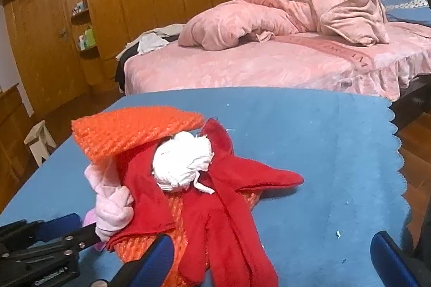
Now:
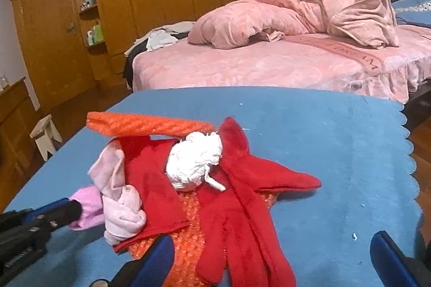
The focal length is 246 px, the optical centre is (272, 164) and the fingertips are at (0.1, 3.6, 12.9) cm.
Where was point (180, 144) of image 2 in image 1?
[164, 147]
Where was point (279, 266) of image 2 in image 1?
[261, 265]
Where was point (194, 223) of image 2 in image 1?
[178, 224]
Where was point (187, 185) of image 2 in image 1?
[176, 188]
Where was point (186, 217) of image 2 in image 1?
[172, 218]
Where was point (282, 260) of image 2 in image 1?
[264, 260]
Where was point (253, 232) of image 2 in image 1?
[234, 231]
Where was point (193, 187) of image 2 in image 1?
[180, 190]
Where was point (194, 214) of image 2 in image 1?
[178, 215]
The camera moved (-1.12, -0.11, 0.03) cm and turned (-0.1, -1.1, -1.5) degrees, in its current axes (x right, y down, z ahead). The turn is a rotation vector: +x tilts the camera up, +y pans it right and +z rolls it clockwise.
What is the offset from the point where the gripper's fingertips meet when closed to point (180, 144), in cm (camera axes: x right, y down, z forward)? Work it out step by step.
Match in image 1: (164, 147)
Lens distortion: too large to triangulate
Depth ≈ 21.0 cm
Right of the camera ≈ -8.2 cm
Down from the camera ≈ -1.8 cm
From the fingertips = (right, down, depth) - fingertips = (-8.2, -1.8, 21.0) - (0.1, 3.6, 12.9) = (-8.3, -5.4, 8.1) cm
If I closed now, would that point be between the fingertips? no
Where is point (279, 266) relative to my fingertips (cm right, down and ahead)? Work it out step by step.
Match in image 1: (261, 265)
Lens distortion: too large to triangulate
Depth ≈ 15.6 cm
Right of the camera ≈ 0.5 cm
Down from the camera ≈ 6.9 cm
From the fingertips = (right, down, depth) - fingertips = (0.5, 6.9, 15.6) - (0.1, 3.6, 12.9) = (0.4, 3.3, 2.7) cm
If I closed now, would that point be between the fingertips? no
